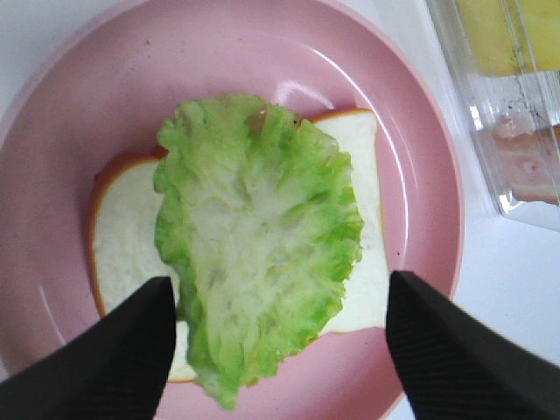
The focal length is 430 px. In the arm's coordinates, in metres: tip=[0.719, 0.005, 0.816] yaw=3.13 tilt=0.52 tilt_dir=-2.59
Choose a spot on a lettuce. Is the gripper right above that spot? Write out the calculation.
Lettuce: pixel (259, 223)
Going straight down, the gripper lands at: (200, 248)
Error right in the picture ~ 0.017 m
Error up in the picture ~ 0.013 m
Picture right, in the arm's axes = (cos(yaw), sin(yaw)) = (cos(3.13), sin(3.13)) = (-1.000, 0.012)
Picture up, in the arm's axes = (-sin(yaw), cos(yaw)) = (-0.012, -1.000)
Move = error right * picture right + error up * picture up = 0.017 * (-1.000, 0.012) + 0.013 * (-0.012, -1.000) = (-0.017, -0.013) m
Target = tip + move = (0.719, 0.005) + (-0.017, -0.013) = (0.702, -0.008) m
Distance to move = sqrt((-0.017)**2 + (-0.013)**2) = 0.021 m
Lined up (within 0.02 m)? 0.021 >= 0.02, so no
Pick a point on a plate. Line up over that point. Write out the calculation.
Plate: pixel (96, 102)
Going straight down, the gripper lands at: (200, 248)
Error right in the picture ~ -0.040 m
Error up in the picture ~ 0.059 m
Picture right, in the arm's axes = (cos(yaw), sin(yaw)) = (cos(3.13), sin(3.13)) = (-1.000, 0.012)
Picture up, in the arm's axes = (-sin(yaw), cos(yaw)) = (-0.012, -1.000)
Move = error right * picture right + error up * picture up = -0.040 * (-1.000, 0.012) + 0.059 * (-0.012, -1.000) = (0.039, -0.059) m
Target = tip + move = (0.719, 0.005) + (0.039, -0.059) = (0.758, -0.054) m
Distance to move = sqrt(0.039**2 + (-0.059)**2) = 0.071 m
Lined up already (within 0.02 m)? 0.071 >= 0.02, so no
